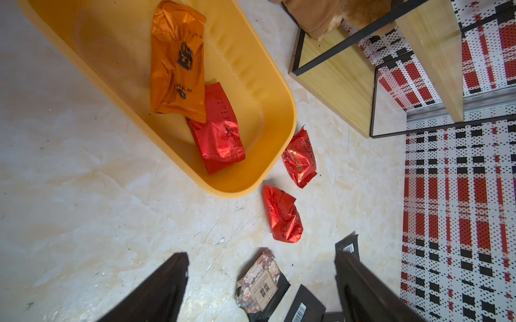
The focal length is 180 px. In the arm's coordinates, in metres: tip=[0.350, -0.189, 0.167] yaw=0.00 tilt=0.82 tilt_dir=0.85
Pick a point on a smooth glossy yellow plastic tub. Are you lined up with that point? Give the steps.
Smooth glossy yellow plastic tub: at (245, 83)
Where the gripper would land, going straight down: (186, 216)
Error right in the picture ≈ 0.072 m
Error up in the picture ≈ 0.174 m
Picture right, in the arm's axes = (cos(yaw), sin(yaw)) = (cos(0.00), sin(0.00)) = (1.000, 0.000)
Picture up, in the arm's axes = (-sin(yaw), cos(yaw)) = (0.000, 1.000)
Move = error right × picture right + error up × picture up = 0.072 × (1.000, 0.000) + 0.174 × (0.000, 1.000) = (0.072, 0.174) m
Goal = tip + move = (0.350, -0.189) + (0.072, 0.174) = (0.422, -0.015) m
Distance to move = √(0.072² + 0.174²) = 0.188 m
Lined up (within 0.02 m)? 0.188 ≥ 0.02, so no
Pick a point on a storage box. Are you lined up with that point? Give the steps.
Storage box: at (287, 122)
Where the gripper would land, going straight down: (186, 216)
Error right in the picture ≈ 0.112 m
Error up in the picture ≈ 0.115 m
Picture right, in the arm's axes = (cos(yaw), sin(yaw)) = (cos(0.00), sin(0.00)) = (1.000, 0.000)
Picture up, in the arm's axes = (-sin(yaw), cos(yaw)) = (0.000, 1.000)
Move = error right × picture right + error up × picture up = 0.112 × (1.000, 0.000) + 0.115 × (0.000, 1.000) = (0.112, 0.115) m
Goal = tip + move = (0.350, -0.189) + (0.112, 0.115) = (0.462, -0.074) m
Distance to move = √(0.112² + 0.115²) = 0.161 m
Lined up (within 0.02 m)? 0.161 ≥ 0.02, so no
